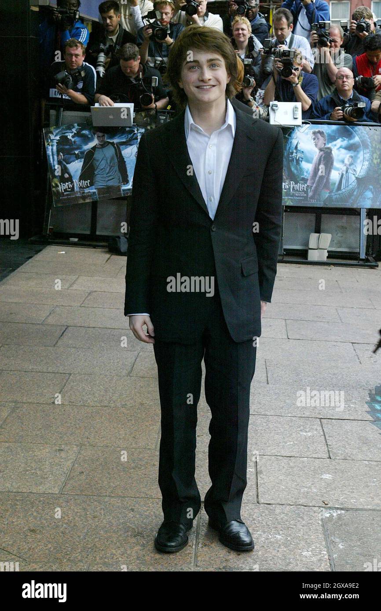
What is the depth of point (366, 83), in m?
10.203
